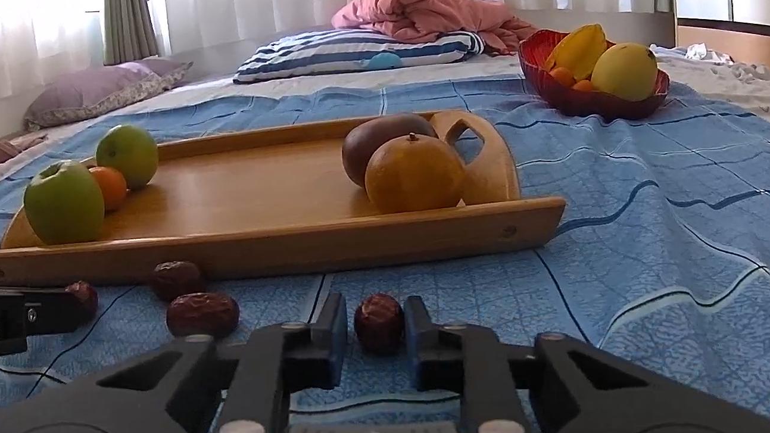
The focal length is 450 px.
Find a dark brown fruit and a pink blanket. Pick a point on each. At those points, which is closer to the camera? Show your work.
Dark brown fruit: at (364, 139), depth ≈ 28.4 cm
Pink blanket: at (416, 15), depth ≈ 115.3 cm
Depths: 28.4 < 115.3
Closer: dark brown fruit
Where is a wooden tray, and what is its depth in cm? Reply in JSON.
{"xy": [258, 203], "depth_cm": 30.1}
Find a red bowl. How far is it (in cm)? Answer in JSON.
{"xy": [569, 101], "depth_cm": 49.1}
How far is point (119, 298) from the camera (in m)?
0.20
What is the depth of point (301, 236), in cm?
21.2
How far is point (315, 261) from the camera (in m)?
0.22
